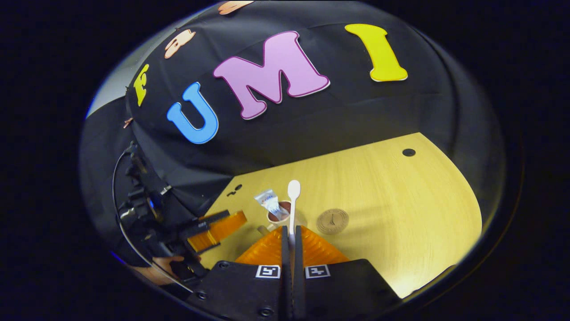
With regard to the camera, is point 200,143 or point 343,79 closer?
point 343,79

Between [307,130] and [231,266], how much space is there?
557 millimetres

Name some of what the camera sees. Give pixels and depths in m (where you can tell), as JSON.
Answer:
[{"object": "white toothbrush", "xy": [293, 203]}, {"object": "cup", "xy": [277, 217], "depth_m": 0.342}, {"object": "round brown coaster", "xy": [332, 221], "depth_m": 0.343}, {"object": "tube", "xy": [268, 201], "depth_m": 0.336}]

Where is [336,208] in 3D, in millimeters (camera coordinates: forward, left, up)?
(374, -143, -142)

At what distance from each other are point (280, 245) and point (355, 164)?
482 mm

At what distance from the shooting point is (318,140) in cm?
58.8

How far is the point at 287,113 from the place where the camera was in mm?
504

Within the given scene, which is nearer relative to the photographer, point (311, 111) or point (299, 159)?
point (311, 111)

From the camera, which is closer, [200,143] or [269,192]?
[269,192]

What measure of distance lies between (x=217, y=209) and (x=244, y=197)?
191mm

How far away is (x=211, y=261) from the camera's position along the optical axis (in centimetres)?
35.6

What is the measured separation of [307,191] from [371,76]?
52.2 centimetres

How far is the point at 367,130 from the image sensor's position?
50.5 centimetres

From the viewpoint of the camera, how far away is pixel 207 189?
92.8cm

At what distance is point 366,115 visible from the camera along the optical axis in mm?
456

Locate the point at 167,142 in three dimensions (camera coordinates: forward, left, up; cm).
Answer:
(67.5, 76.5, 16.5)

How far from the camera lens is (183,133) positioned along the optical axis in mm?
611

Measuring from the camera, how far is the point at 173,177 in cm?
81.7
